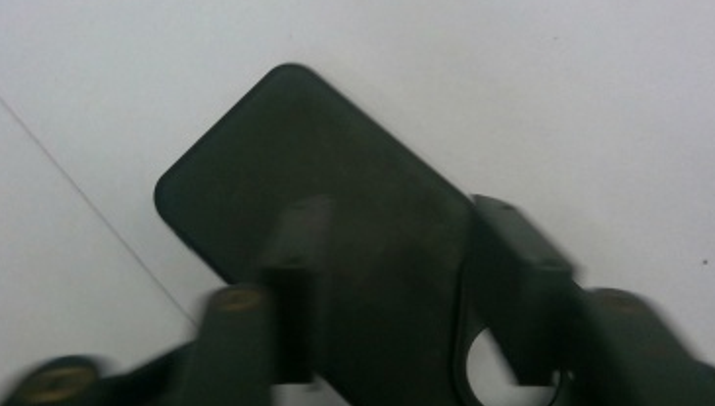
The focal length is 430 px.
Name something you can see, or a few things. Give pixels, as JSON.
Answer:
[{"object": "ring cutout", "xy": [512, 381]}]

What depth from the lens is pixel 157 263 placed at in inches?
6.04

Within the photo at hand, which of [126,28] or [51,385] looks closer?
[51,385]

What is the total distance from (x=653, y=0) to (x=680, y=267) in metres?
0.112

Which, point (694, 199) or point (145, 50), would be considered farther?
point (145, 50)

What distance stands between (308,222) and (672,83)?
16.5 cm

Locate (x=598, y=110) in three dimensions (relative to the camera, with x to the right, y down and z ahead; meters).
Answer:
(0.094, -0.036, 0.165)

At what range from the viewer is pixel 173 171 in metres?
0.152

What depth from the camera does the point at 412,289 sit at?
139 mm

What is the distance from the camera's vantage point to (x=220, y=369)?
2.20 inches

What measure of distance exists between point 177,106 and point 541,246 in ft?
0.479

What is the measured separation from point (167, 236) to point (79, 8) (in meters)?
0.109

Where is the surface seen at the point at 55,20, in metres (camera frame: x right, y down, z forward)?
(-0.127, -0.077, 0.180)

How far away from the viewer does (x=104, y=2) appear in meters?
0.182

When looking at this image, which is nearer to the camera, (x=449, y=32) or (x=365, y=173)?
(x=365, y=173)

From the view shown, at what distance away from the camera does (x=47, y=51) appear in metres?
0.176

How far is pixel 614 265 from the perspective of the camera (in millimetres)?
150

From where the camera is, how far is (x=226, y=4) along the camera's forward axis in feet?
0.593
